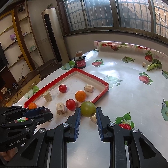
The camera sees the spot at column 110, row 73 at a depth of 351 millimetres.
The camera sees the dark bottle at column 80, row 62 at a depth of 406 millimetres.
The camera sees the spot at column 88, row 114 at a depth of 118 millimetres.
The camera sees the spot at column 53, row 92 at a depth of 322 millimetres.
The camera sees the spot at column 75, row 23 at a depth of 1634 millimetres.
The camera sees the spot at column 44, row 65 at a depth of 1475 millimetres.
